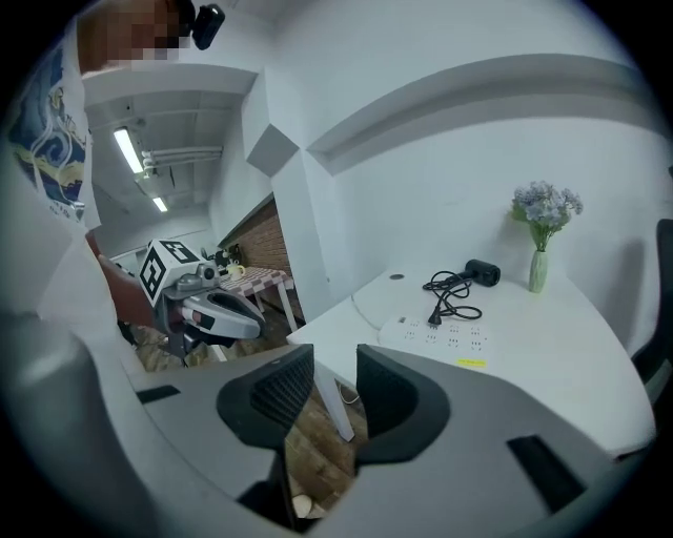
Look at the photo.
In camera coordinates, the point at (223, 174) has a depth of 92 inches.
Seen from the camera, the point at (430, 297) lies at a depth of 19 inches.
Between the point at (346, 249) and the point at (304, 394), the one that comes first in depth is the point at (304, 394).
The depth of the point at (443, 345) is 11 inches.
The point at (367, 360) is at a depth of 3 inches.
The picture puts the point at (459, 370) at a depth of 2 inches.
